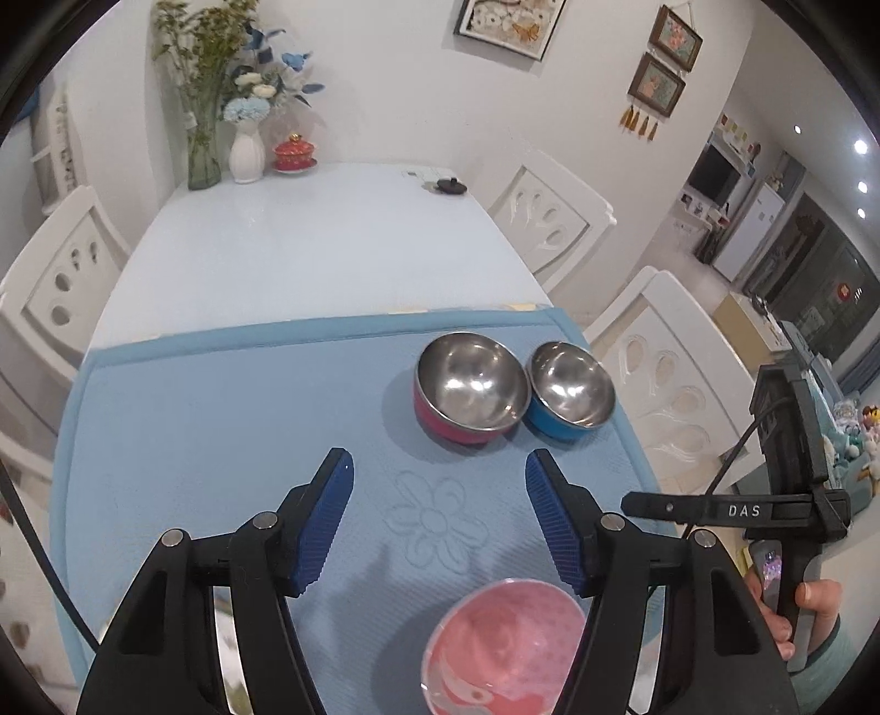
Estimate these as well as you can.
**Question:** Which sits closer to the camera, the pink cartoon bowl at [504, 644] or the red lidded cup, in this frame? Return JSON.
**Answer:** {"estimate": "pink cartoon bowl"}

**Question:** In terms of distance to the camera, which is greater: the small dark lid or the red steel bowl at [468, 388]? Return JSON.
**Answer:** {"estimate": "small dark lid"}

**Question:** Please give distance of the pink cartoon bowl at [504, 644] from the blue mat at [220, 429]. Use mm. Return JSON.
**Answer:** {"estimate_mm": 344}

